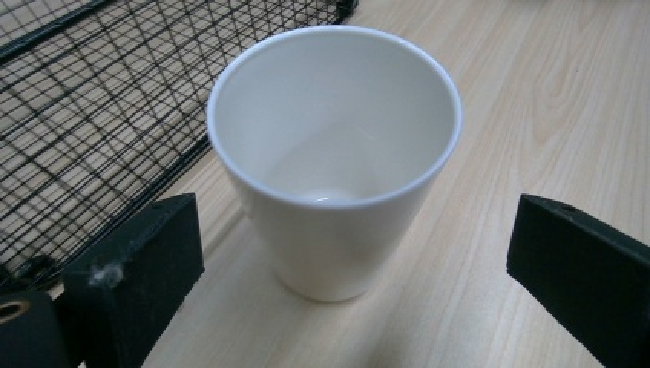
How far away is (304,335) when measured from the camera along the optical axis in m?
0.15

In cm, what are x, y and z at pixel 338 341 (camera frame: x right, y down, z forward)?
(0.6, 7.2, 15.2)

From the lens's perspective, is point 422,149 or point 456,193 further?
point 456,193

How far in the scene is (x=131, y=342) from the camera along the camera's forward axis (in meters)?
0.06

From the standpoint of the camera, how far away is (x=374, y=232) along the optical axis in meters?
0.09

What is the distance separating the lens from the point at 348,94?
133 millimetres

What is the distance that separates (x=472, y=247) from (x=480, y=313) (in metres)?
0.03

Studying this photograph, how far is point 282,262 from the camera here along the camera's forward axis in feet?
0.41

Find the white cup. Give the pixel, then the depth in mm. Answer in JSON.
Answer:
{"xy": [334, 154], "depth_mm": 158}

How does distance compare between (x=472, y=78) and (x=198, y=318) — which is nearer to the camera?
(x=198, y=318)

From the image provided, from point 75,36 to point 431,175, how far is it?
33.4 centimetres

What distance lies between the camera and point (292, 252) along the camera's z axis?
0.11 metres

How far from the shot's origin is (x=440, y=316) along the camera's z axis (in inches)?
6.23

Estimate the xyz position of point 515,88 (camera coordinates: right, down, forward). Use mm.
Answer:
(143, -72, 248)

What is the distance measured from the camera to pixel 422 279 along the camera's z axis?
0.551 feet

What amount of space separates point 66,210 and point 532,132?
0.29 m

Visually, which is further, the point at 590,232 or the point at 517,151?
the point at 517,151

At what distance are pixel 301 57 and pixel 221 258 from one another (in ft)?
0.36
